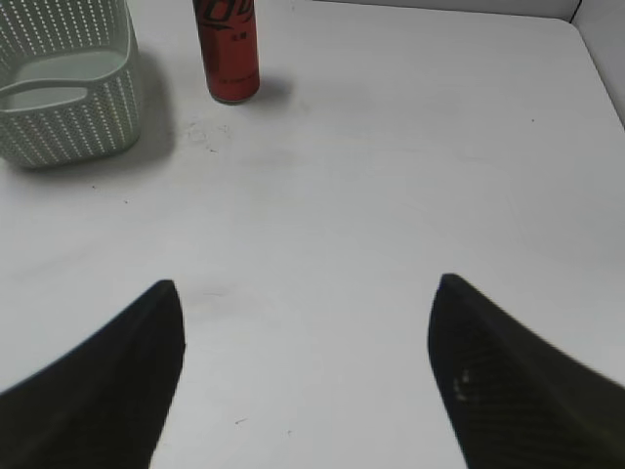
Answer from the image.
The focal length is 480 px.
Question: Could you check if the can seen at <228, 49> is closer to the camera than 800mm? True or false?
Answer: true

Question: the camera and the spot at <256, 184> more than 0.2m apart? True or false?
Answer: true

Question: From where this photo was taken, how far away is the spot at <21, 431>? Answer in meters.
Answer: about 0.061m

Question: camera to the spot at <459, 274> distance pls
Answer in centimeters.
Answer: about 38.3cm

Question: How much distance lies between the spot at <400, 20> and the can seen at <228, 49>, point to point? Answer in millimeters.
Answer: about 264mm

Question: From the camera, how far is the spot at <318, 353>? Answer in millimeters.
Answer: about 346mm

